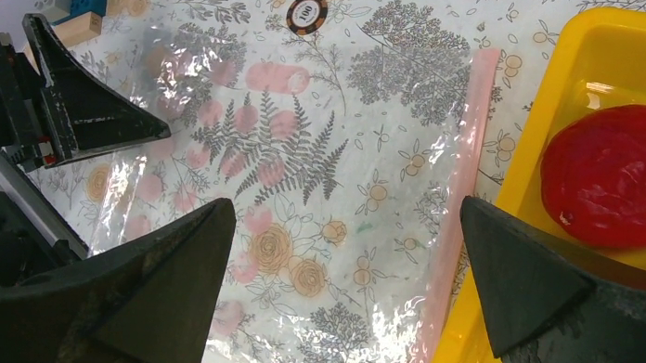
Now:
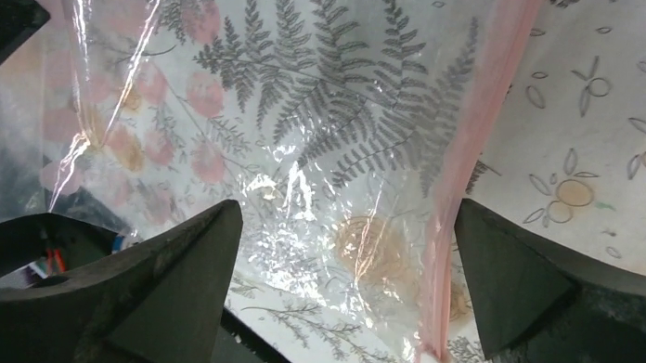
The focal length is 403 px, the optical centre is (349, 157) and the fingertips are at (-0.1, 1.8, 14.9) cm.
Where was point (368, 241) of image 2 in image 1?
[270, 240]
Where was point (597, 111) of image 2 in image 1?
[384, 149]
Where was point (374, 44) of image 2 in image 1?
[287, 123]
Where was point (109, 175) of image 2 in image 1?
[102, 217]
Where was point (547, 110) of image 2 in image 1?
[363, 150]
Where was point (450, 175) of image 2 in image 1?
[319, 190]
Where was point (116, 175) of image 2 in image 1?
[107, 219]
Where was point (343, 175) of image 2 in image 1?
[261, 197]
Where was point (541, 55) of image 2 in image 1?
[360, 125]
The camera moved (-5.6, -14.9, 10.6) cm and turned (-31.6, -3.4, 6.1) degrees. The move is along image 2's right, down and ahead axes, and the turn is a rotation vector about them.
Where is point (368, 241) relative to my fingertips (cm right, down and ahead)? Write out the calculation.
Same point in image 1: (270, 240)
Lens distortion: small
With the camera's turn undone = (270, 240) rotated by (31.6, 3.4, -6.1) degrees = (290, 18)
Parallax in y = 18 - 241 = -223 px
Pixels from centre = 18 - 157 = -139 px
Depth = (focal length * move down - pixels from centre * move ahead) / parallax = (403 * (-14.9) - (-139) * 10.6) / (-223) = (-6004.7 - (-1473.4)) / (-223) = -4531.3 / (-223) = 20.3 cm
Right of the camera = (x - centre x) * depth / focal length = (368 - 349) * 20.3 / 403 = 1.0 cm
Down from the camera = (y - centre y) * depth / focal length = (241 - 157) * 20.3 / 403 = 4.2 cm
From the fingertips = (right, down, depth) - fingertips = (1.0, 4.2, 20.3) - (-0.1, 1.8, 14.9) = (1.1, 2.4, 5.4) cm
Between the fingers? no
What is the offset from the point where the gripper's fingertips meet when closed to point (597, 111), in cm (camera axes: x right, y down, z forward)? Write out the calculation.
Same point in image 1: (384, 149)
Lens distortion: small
With the camera's turn undone = (384, 149) rotated by (31.6, 3.4, -6.1) degrees = (403, -109)
Parallax in y = -109 - 111 = -220 px
Pixels from centre = -109 - 157 = -266 px
Depth = (focal length * move down - pixels from centre * move ahead) / parallax = (403 * (-14.9) - (-266) * 10.6) / (-220) = (-6004.7 - (-2819.6)) / (-220) = -3185.1 / (-220) = 14.5 cm
Right of the camera = (x - centre x) * depth / focal length = (597 - 349) * 14.5 / 403 = 8.9 cm
Down from the camera = (y - centre y) * depth / focal length = (111 - 157) * 14.5 / 403 = -1.7 cm
From the fingertips = (right, down, depth) - fingertips = (8.9, -1.7, 14.5) - (-0.1, 1.8, 14.9) = (9.0, -3.5, -0.4) cm
Between the fingers? no
